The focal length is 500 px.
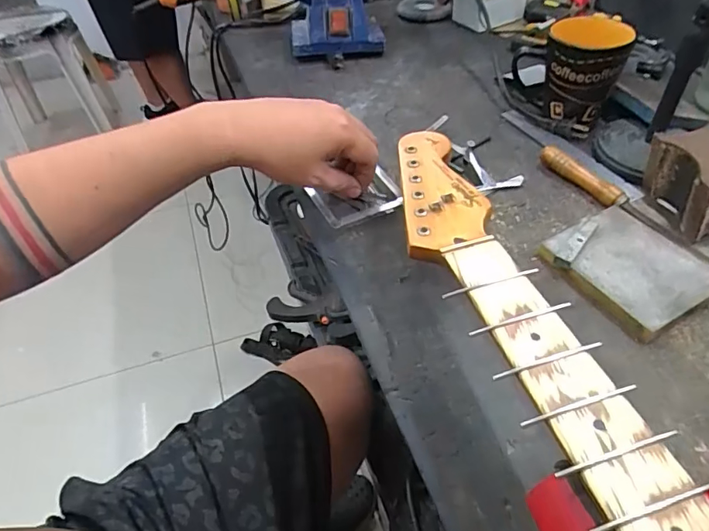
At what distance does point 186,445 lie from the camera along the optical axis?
21.09 inches

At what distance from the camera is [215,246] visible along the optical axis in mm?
1438

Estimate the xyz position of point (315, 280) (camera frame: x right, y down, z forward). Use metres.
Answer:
(-0.073, 0.028, 0.955)

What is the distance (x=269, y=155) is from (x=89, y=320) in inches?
51.75

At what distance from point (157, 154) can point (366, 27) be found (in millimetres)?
488

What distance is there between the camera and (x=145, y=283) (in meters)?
1.516

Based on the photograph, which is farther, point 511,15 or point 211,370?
point 211,370

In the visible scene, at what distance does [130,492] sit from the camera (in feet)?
1.599

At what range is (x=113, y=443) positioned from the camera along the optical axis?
48.75 inches

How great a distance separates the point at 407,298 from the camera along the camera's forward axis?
440mm

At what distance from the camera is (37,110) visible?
7.434 feet

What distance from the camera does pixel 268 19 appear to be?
34.59 inches

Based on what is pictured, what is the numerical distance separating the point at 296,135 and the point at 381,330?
0.189 meters

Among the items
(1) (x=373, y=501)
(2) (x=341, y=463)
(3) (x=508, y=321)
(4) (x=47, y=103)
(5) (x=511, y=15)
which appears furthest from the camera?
(4) (x=47, y=103)

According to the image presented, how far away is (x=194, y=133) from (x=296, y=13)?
0.515 meters

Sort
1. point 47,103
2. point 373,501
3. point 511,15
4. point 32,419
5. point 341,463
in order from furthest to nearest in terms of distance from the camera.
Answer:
point 47,103 > point 32,419 > point 373,501 > point 511,15 > point 341,463

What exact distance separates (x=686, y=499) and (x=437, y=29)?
0.773 meters

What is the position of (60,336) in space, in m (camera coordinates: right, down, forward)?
(-0.865, 0.208, 1.502)

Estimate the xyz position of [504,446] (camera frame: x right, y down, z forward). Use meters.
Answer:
(0.103, 0.124, 0.342)

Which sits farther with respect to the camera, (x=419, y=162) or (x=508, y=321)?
(x=419, y=162)

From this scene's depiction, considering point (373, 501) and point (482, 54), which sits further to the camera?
point (373, 501)

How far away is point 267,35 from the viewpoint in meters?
0.866

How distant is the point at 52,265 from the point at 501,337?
1.203 ft
